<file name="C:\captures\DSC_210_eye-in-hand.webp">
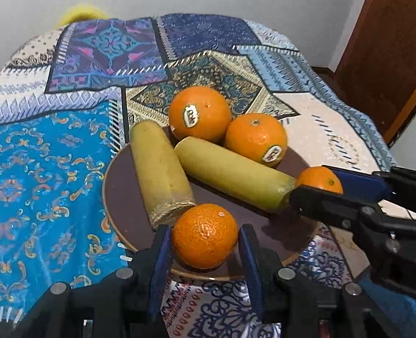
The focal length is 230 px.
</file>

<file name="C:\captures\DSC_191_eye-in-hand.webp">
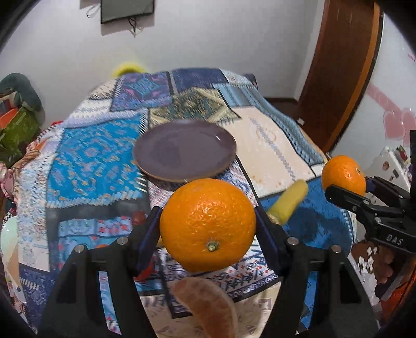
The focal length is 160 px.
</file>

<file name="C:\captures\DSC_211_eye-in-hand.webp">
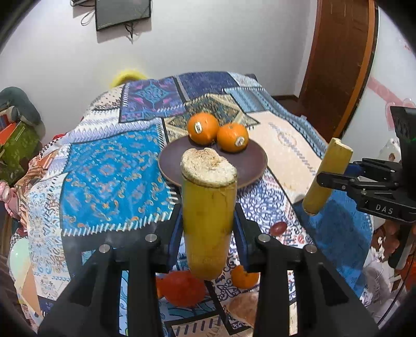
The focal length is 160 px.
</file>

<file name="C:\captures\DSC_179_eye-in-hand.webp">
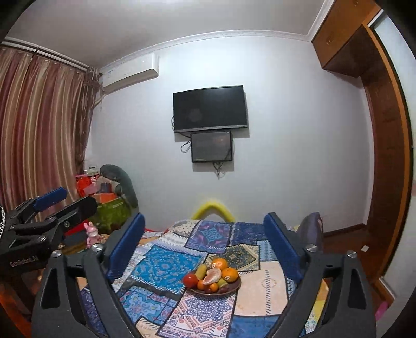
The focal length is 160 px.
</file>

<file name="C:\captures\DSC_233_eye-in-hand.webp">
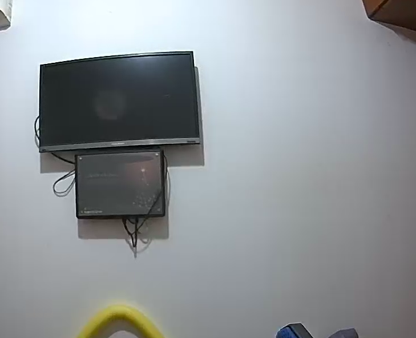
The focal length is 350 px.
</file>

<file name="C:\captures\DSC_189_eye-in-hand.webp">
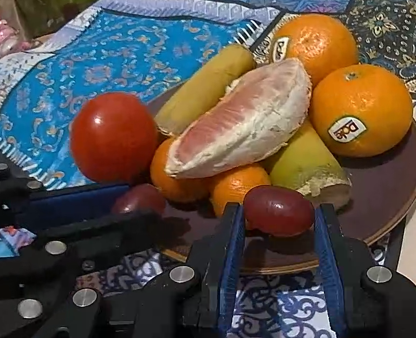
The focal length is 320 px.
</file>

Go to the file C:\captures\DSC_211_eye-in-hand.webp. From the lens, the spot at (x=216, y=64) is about 122.4 cm away.
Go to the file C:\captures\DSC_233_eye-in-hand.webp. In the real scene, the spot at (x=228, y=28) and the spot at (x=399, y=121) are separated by 101.8 cm, point to point.
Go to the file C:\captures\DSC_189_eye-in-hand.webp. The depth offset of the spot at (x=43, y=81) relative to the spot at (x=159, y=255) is 13.0 cm.
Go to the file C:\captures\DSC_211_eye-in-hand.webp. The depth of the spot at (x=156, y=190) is 24.0 cm.
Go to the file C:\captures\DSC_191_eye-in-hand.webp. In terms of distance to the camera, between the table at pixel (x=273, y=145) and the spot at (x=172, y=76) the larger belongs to the spot at (x=172, y=76).
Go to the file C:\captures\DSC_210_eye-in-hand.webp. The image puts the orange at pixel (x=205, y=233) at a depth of 10.5 cm.
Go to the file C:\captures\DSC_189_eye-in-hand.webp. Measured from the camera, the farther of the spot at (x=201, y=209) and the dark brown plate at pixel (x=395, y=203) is the spot at (x=201, y=209).
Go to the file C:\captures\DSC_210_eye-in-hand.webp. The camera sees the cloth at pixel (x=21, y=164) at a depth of 18.0 cm.
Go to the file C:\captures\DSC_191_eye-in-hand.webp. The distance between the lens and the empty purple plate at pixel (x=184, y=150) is 30.2 cm.
